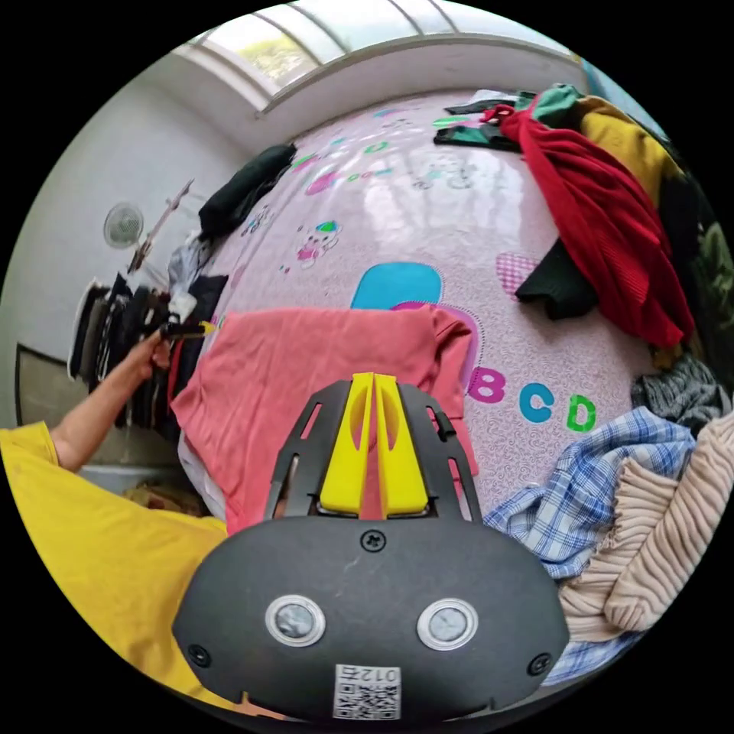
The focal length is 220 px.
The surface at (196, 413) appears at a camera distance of 42 centimetres.
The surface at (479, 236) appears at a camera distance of 27 centimetres.
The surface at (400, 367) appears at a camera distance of 26 centimetres.
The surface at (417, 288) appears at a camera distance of 29 centimetres.
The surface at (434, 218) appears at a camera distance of 31 centimetres.
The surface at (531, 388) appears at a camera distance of 20 centimetres.
